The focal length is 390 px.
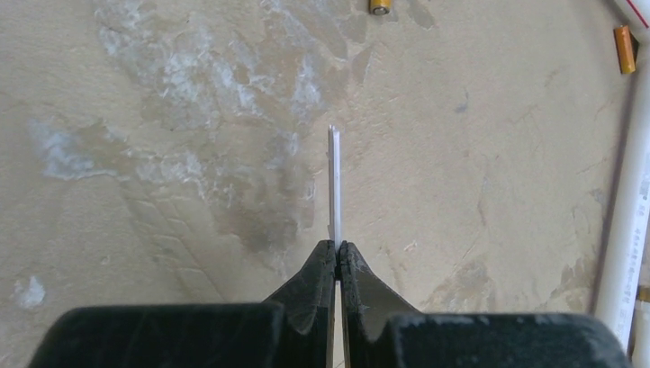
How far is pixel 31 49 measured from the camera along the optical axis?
13.4 cm

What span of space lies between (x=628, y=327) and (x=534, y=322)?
0.368 metres

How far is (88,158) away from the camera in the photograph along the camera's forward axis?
143 mm

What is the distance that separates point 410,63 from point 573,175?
7.54 inches

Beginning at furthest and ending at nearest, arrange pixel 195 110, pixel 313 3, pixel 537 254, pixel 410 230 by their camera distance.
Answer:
pixel 537 254, pixel 410 230, pixel 313 3, pixel 195 110

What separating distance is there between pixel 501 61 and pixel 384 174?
0.129 meters

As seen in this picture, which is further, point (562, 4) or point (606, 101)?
point (606, 101)

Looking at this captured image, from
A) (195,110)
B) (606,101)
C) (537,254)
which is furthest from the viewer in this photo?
(606,101)

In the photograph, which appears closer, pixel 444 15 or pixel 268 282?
pixel 268 282

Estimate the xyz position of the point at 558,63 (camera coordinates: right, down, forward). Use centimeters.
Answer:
(18.5, -9.6, 29.9)

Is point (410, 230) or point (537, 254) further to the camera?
point (537, 254)

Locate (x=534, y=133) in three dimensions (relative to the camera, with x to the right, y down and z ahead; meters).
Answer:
(0.156, -0.037, 0.282)

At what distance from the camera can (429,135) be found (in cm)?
22.8

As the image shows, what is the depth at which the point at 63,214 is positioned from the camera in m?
0.139

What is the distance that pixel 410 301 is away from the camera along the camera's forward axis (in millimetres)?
221

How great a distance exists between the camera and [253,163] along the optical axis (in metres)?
0.174

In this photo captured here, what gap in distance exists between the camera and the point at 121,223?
0.487 feet

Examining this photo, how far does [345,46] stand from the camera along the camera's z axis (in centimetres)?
19.7

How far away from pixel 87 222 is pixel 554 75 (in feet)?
1.050

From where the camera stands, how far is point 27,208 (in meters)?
0.134

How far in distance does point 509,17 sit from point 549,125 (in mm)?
88

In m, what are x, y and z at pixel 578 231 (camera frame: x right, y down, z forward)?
(0.213, 0.040, 0.316)

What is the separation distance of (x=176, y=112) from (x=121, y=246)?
0.055 metres
